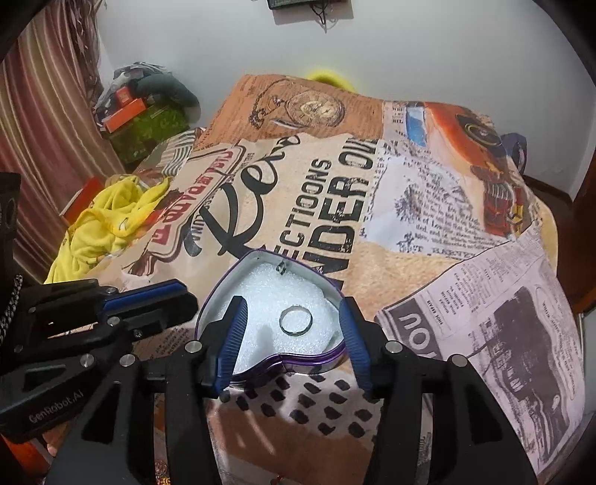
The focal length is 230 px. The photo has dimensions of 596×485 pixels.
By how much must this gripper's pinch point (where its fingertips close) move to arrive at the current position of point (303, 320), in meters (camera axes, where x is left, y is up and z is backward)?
(-0.007, -0.011, -0.014)

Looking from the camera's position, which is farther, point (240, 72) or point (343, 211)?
point (240, 72)

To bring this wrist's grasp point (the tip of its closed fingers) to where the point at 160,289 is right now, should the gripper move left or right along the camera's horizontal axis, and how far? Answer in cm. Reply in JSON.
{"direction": "left", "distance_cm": 7.2}

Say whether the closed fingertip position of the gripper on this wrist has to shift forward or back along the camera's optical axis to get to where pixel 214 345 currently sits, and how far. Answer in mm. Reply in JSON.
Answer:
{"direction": "back", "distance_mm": 49}

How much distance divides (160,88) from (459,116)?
1.570m

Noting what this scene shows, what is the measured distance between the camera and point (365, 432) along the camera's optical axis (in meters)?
0.096

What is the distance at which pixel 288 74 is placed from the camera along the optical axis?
104.9 centimetres

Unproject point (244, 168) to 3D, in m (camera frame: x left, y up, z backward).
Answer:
(0.060, 0.102, -0.285)

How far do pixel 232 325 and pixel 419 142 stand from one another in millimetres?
505

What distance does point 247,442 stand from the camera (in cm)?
10.4

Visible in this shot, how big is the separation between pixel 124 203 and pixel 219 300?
20.99 inches

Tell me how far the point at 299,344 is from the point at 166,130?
65.07 inches

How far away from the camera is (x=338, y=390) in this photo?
0.126 m

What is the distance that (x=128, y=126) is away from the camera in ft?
3.397

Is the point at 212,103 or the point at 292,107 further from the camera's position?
the point at 212,103

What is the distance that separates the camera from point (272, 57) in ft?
3.194

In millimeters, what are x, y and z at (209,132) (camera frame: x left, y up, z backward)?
(192, 268, -471)

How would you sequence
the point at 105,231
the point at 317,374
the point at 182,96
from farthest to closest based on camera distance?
1. the point at 182,96
2. the point at 105,231
3. the point at 317,374

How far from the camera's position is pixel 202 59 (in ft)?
3.351

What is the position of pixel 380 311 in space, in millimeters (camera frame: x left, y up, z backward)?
(-68, -49, -161)

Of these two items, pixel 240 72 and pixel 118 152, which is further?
pixel 118 152

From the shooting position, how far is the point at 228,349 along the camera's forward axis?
8.4cm

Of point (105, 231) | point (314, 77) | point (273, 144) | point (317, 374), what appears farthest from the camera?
point (314, 77)

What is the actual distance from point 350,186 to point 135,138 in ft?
5.027

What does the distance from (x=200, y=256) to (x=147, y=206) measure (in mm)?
328

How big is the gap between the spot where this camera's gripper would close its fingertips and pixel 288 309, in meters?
0.025

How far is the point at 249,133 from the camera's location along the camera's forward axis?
1.454 feet
